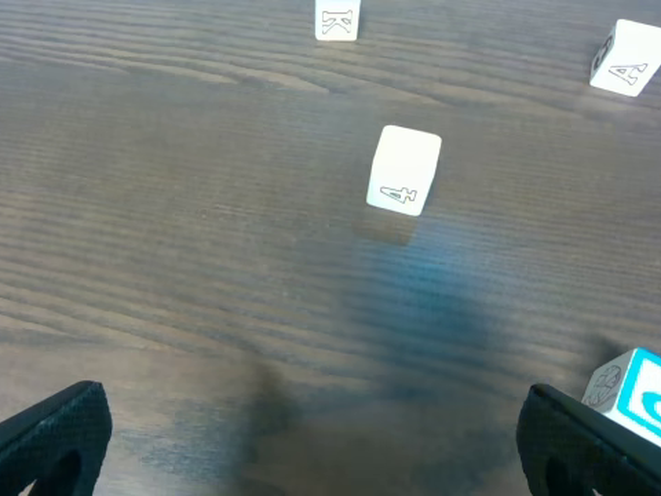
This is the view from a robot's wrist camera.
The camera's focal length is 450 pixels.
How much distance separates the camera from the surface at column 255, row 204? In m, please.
I'd say 0.236 meters.
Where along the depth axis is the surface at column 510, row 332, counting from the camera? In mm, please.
That's 205 millimeters.
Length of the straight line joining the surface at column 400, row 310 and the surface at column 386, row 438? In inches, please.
Looks like 2.2 inches.
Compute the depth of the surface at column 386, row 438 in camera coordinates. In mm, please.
The surface at column 386, row 438 sits about 178 millimeters away.
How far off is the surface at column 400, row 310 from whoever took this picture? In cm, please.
Looks like 20.8 centimeters.
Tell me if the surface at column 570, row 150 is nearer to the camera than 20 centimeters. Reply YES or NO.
NO
